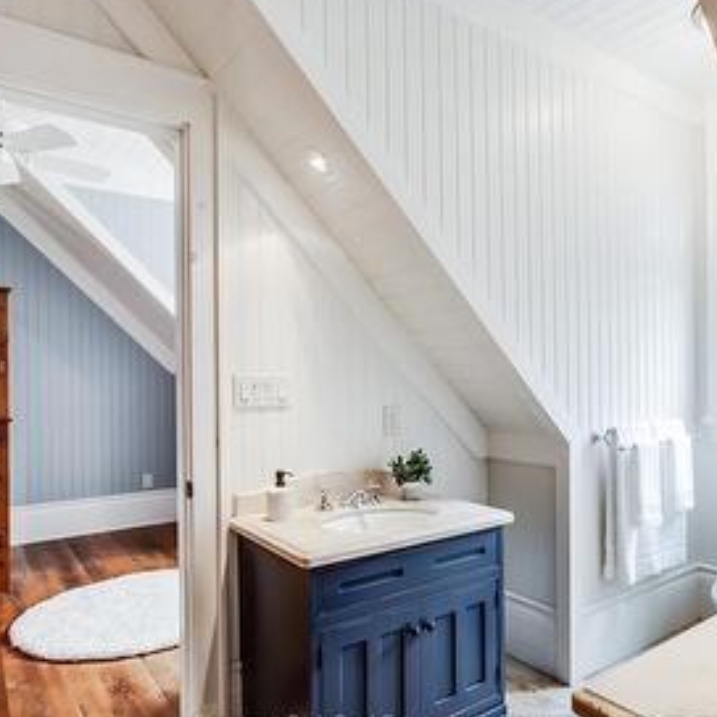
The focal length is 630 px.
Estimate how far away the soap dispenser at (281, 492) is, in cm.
209.0
